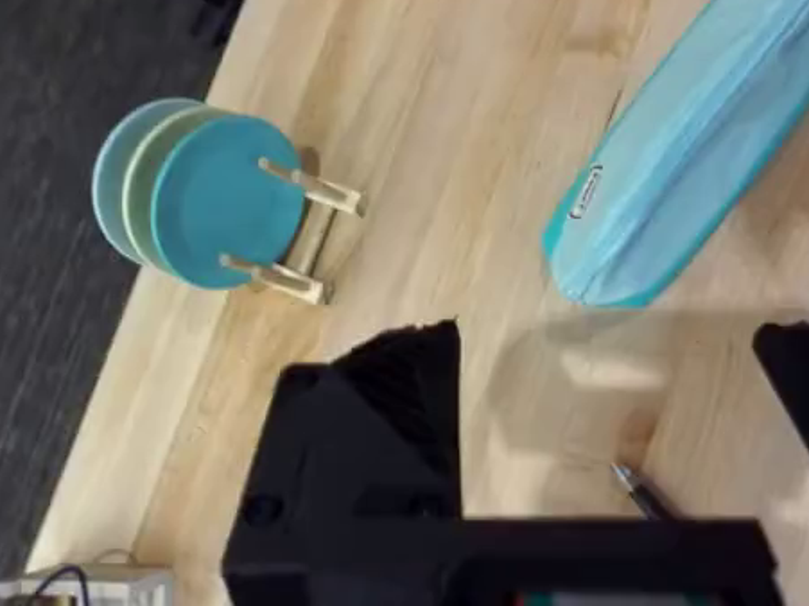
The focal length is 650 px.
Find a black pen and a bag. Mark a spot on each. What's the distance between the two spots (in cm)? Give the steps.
Black pen: at (652, 504), depth ≈ 37.4 cm
Bag: at (700, 131), depth ≈ 31.8 cm
Gap across the image ≈ 20.0 cm
Depth gap = 37.4 - 31.8 = 5.6 cm
Straight-line distance = √(gap across the image² + depth gap²) = √(20.0² + 5.6²) = 20.8 cm
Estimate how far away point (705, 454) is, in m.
0.375
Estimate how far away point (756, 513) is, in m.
0.363
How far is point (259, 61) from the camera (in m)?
0.514
